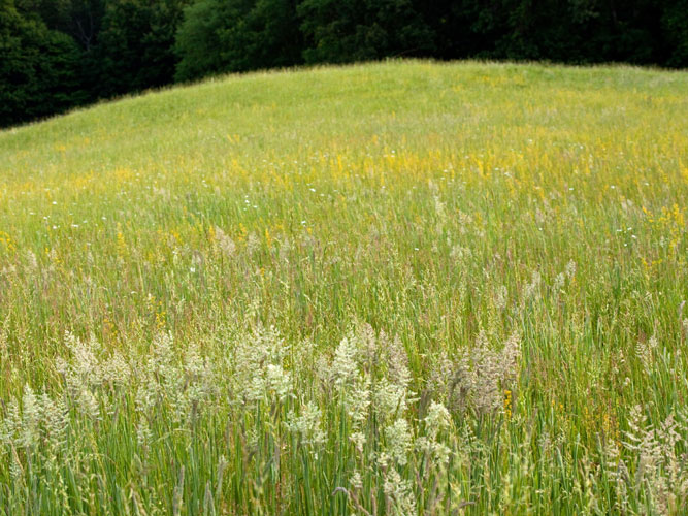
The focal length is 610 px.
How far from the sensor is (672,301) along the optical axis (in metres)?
2.76

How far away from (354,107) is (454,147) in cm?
883

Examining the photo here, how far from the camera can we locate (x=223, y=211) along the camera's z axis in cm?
564

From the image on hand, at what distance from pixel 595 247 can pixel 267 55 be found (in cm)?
4658

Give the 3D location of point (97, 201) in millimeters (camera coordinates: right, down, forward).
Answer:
(-2748, -627, 6699)

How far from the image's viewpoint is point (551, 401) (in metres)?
1.83

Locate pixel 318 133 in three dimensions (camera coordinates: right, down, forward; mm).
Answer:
(-523, -2508, 12241)

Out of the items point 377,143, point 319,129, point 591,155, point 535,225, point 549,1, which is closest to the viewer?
point 535,225

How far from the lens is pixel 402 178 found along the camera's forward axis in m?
6.51

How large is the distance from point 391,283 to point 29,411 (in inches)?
79.5

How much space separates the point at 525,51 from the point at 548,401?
130 feet

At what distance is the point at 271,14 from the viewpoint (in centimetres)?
4525

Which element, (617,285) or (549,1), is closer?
(617,285)

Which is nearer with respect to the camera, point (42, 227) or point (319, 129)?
point (42, 227)

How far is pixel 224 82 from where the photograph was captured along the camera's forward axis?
2381 centimetres

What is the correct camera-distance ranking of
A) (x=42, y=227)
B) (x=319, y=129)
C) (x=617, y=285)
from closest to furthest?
(x=617, y=285) → (x=42, y=227) → (x=319, y=129)

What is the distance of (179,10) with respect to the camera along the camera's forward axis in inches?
2153

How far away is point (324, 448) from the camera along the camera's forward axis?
4.90ft

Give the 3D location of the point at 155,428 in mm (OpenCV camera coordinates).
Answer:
(-533, 482, 1700)

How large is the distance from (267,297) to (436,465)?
173 cm

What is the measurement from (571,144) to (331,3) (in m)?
37.1

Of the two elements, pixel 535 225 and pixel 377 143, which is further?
pixel 377 143

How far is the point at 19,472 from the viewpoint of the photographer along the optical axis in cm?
142
